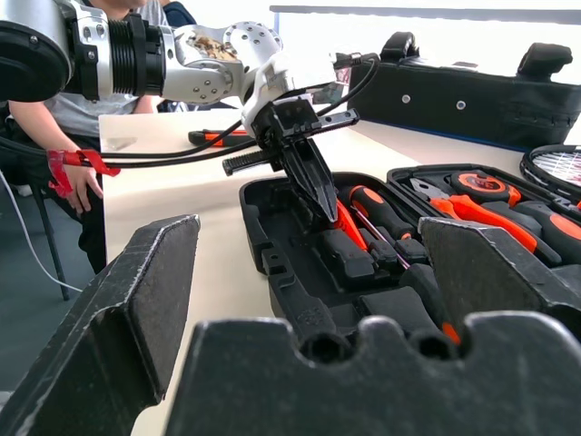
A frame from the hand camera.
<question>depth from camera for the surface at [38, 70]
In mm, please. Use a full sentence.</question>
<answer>Relative to the camera, the surface at [38, 70] sits at a depth of 237 millimeters.</answer>
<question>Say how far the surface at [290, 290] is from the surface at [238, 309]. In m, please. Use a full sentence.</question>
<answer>Going straight from the surface at [290, 290] to the surface at [238, 309] covers 0.037 meters.</answer>
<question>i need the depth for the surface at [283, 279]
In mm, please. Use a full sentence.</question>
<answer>From the viewpoint of this photo, the surface at [283, 279] is 208 millimeters away.</answer>
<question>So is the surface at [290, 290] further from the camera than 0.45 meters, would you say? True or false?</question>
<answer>False</answer>
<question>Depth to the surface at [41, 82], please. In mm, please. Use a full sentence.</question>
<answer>In this image, the depth of the surface at [41, 82] is roughly 243 millimeters.</answer>
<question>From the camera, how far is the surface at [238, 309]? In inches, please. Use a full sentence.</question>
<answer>The estimated depth of the surface at [238, 309] from the camera is 8.6 inches.</answer>
